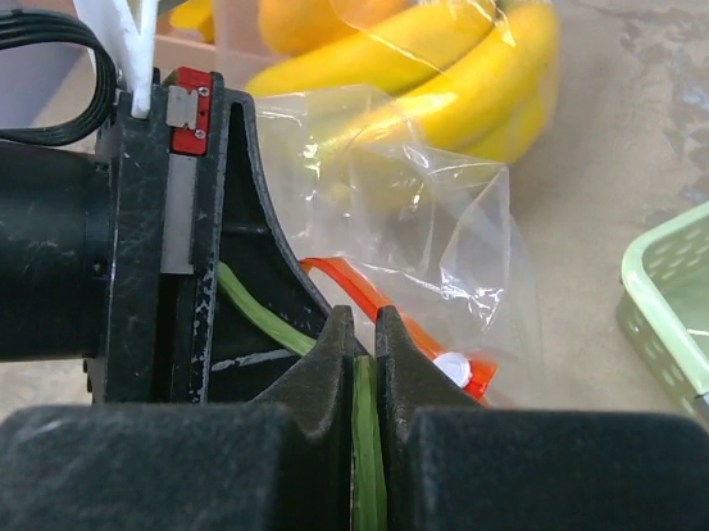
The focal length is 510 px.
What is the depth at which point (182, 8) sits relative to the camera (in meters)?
0.409

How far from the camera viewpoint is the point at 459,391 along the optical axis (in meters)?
0.087

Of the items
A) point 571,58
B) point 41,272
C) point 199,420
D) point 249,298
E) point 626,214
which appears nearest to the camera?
point 199,420

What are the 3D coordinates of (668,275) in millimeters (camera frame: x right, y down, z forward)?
(161, 5, 251)

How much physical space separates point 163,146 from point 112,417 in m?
0.093

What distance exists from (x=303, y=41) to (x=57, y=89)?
0.381m

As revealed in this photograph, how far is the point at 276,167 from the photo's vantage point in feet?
0.863

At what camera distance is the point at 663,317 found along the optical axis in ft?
0.634

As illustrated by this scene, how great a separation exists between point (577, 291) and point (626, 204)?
64mm

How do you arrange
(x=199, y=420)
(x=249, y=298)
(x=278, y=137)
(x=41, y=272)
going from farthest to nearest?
(x=278, y=137) → (x=249, y=298) → (x=41, y=272) → (x=199, y=420)

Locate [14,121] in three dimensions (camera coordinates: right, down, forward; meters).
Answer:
(-0.339, -0.144, 0.507)

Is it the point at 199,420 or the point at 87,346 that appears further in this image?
the point at 87,346

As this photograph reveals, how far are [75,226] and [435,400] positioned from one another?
9.1 centimetres

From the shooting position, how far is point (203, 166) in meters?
0.122

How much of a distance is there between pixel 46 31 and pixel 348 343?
9.4 centimetres

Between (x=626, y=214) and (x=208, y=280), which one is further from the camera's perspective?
(x=626, y=214)

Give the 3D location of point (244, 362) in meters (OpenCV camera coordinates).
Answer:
(-0.033, 0.029, 0.151)

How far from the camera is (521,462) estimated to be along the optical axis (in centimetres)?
3.2

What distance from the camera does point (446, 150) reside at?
0.254 meters

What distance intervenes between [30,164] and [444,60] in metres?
0.190

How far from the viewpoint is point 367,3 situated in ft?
0.818

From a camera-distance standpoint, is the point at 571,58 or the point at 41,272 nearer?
the point at 41,272

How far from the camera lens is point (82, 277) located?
118mm
